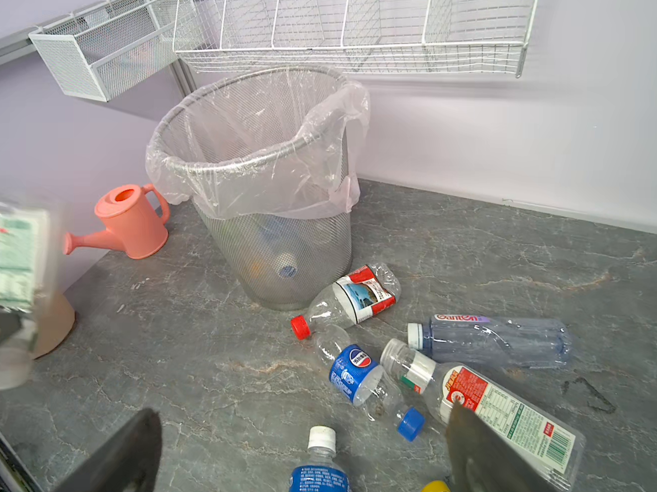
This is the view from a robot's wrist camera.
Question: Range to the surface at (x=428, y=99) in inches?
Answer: 24

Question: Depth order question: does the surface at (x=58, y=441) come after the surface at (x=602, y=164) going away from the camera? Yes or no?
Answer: no

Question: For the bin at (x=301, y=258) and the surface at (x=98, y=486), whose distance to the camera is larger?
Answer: bin at (x=301, y=258)

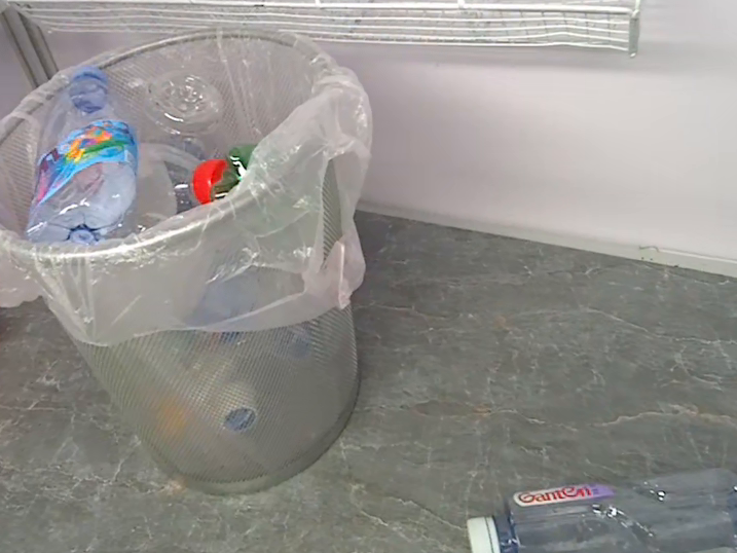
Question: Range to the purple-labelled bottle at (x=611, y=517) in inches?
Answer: 19

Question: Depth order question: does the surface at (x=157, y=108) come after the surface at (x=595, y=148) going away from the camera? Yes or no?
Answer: no

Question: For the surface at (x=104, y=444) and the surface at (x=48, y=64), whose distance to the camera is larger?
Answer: surface at (x=48, y=64)

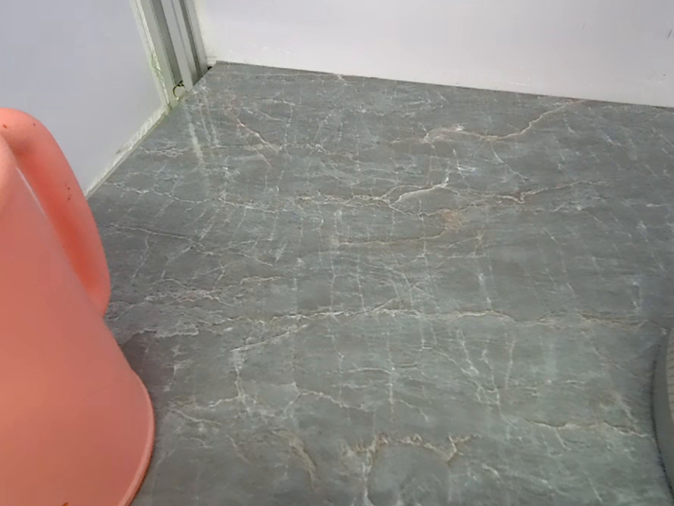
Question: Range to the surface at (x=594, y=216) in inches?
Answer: 11

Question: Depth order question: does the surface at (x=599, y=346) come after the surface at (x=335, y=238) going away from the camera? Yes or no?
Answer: no

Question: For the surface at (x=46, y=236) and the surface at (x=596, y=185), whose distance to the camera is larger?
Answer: surface at (x=596, y=185)

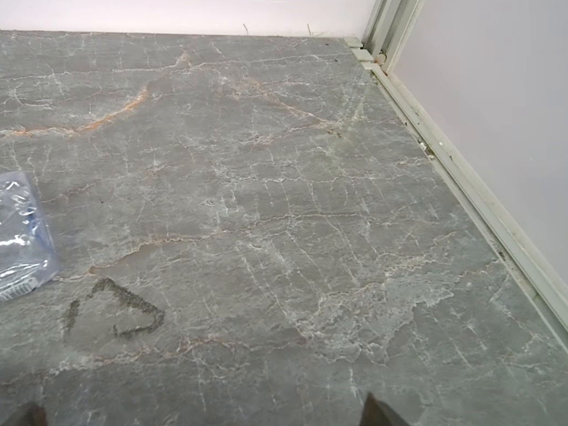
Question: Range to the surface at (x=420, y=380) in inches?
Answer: 8

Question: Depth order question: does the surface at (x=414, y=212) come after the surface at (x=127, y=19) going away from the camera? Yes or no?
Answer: no

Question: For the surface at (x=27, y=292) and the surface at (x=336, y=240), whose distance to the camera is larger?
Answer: surface at (x=336, y=240)

